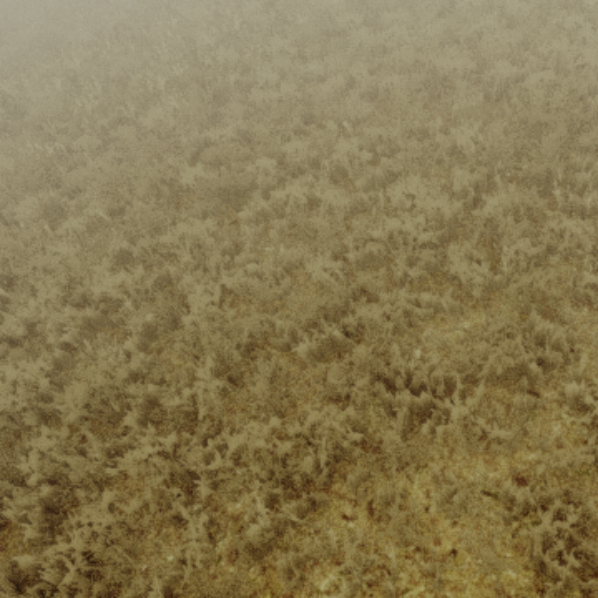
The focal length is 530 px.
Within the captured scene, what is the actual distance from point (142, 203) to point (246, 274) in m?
1.91

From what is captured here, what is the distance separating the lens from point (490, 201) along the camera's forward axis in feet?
18.0

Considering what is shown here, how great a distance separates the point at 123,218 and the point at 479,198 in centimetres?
490

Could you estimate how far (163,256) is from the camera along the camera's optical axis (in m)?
7.51

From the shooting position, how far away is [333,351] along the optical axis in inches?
219

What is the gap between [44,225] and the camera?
8525mm

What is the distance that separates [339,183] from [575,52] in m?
4.04

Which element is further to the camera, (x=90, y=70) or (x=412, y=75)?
(x=90, y=70)

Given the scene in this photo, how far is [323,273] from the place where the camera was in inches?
229

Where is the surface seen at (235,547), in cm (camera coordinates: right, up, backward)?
(-43, -184, -439)

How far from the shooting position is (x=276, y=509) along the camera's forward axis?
4.79 m

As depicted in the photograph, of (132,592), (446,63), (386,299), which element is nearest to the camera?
(132,592)

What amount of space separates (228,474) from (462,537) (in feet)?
6.39

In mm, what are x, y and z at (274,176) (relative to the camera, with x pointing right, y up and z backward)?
(-305, 1793, -7673)

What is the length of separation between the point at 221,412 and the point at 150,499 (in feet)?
3.20

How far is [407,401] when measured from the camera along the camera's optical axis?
4.65 metres

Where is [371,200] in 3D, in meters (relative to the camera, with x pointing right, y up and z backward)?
(0.98, 1.33, -6.86)

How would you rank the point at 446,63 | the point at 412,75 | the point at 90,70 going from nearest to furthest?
the point at 446,63 → the point at 412,75 → the point at 90,70

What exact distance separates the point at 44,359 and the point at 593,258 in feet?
19.4

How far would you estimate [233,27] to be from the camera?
1112 centimetres

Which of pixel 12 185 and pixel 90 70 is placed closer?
pixel 12 185

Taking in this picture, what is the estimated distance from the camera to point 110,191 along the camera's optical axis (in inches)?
323
